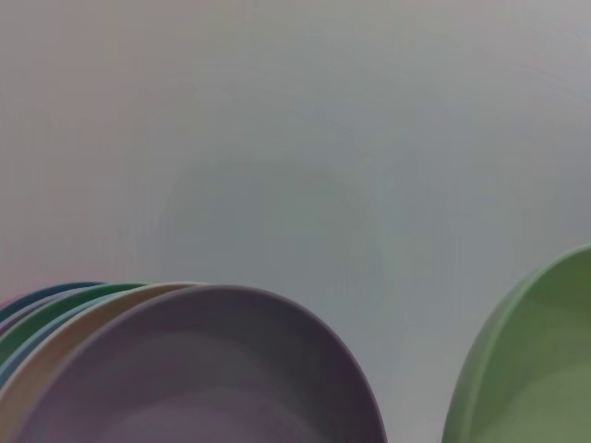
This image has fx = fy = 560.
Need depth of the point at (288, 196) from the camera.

It's 0.496 meters away.

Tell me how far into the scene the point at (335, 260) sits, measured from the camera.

Roughly 0.506 meters.

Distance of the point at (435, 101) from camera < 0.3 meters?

Nope.

